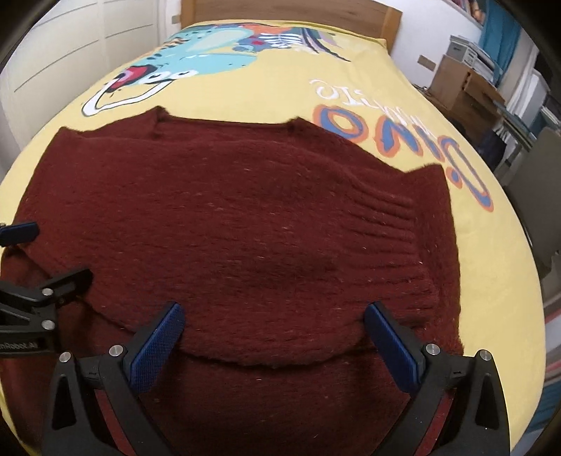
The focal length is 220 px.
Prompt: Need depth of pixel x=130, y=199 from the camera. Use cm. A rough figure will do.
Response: 14

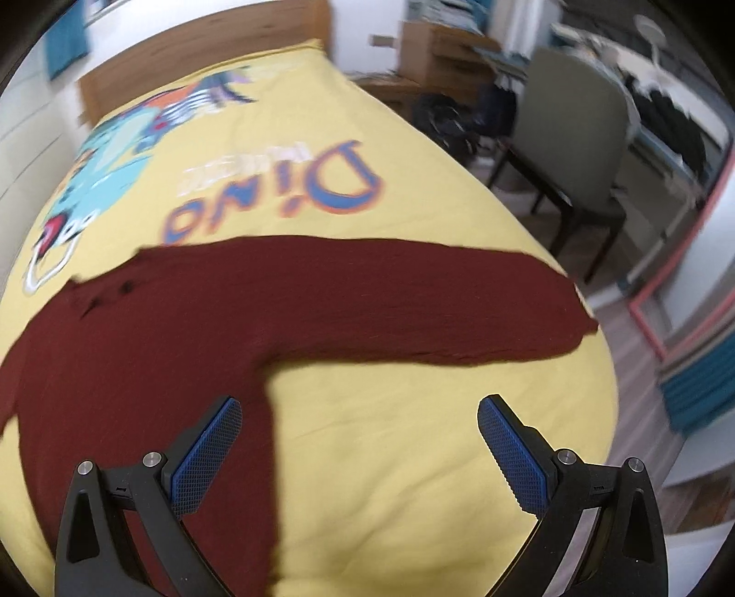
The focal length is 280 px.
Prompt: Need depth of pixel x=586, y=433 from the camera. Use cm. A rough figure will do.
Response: 23

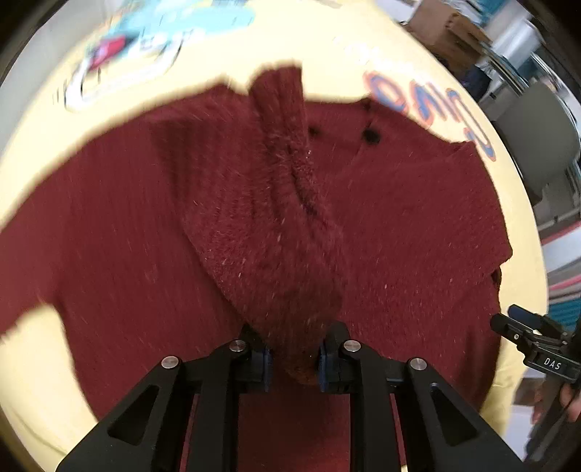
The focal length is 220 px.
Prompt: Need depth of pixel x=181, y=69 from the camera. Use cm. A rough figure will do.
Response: 21

